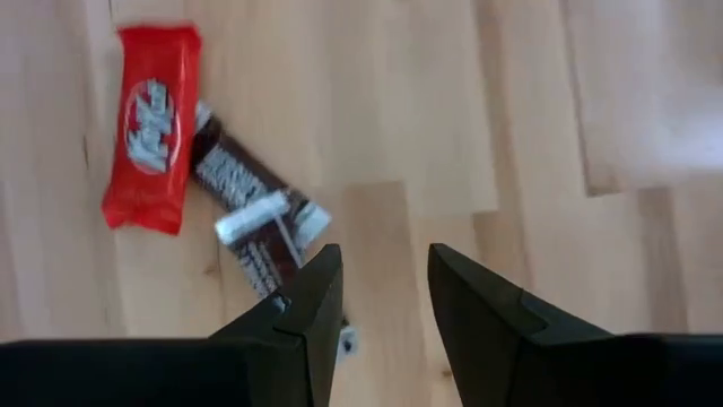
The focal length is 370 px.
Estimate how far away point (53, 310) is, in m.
0.163
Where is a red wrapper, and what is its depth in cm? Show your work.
Pixel: (159, 92)
Edges: (142, 226), (162, 27)
Size in pixels = sqrt((162 - 142)^2 + (226 - 27)^2) = 200 px
Actual size ≈ 8.3 cm
Distance from the camera = focal length * actual size / size in pixels = 370 * 8.3 / 200 = 15.4 cm
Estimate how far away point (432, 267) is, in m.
0.103
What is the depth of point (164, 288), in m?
0.165
